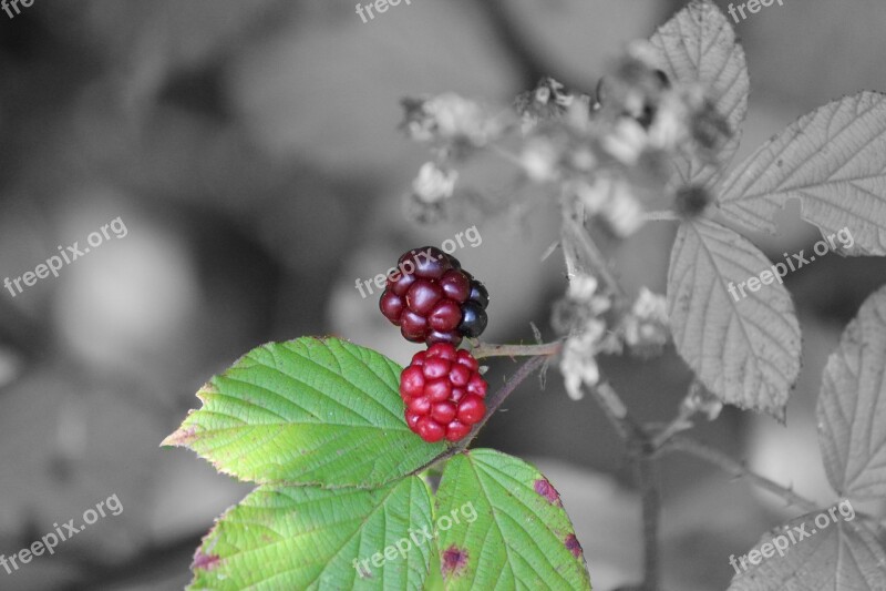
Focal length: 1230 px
**Question:** Could you estimate how far the green leaf at (307,418) is from the camera, in m? A rough figure will do.
**Answer:** It's about 0.21 meters away.

**Question:** Tell me the distance from the viewpoint to the bramble stem at (737,470). (in m) A rough figure will do.
**Answer:** About 0.24 meters from the camera.

**Question:** is point (44,175) more distant from the lens than the flower cluster at (578,139)
Reply YES or NO.
**Answer:** YES

**Question:** Compared to point (883,166), how much farther from the lens is point (327,307), in m? A rough figure will do.
**Answer:** It's 0.10 meters deeper.

**Question:** Can you measure the bramble stem at (737,470) to the flower cluster at (578,139), in m? A rough figure will do.
**Answer:** They're about 0.09 meters apart.

**Question:** Roughly how far is the green leaf at (307,418) from point (302,275) in the actual scene, in m? A rough figure will do.
**Answer:** It's about 0.11 meters.

